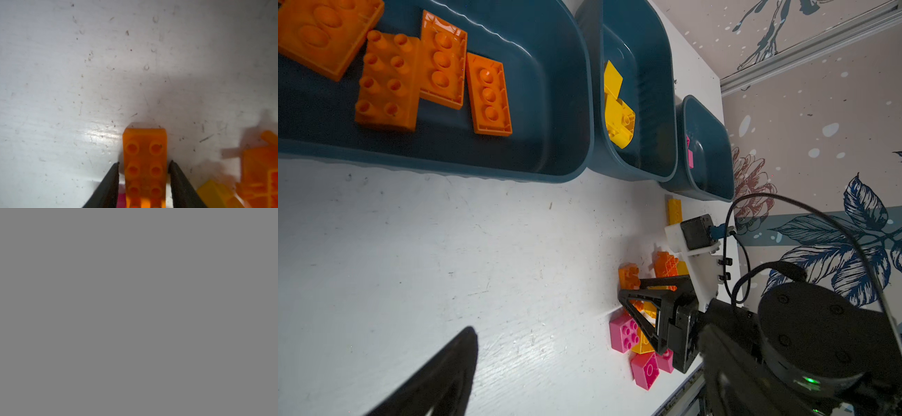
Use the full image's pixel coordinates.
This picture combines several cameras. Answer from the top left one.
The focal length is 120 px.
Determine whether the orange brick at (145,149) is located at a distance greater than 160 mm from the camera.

no

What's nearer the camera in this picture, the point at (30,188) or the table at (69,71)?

table at (69,71)

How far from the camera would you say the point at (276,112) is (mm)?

78

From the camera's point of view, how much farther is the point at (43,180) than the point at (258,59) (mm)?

40

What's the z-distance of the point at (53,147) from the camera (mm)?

103

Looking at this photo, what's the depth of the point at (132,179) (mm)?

88

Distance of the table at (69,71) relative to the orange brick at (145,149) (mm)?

75

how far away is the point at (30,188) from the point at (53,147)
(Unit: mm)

50

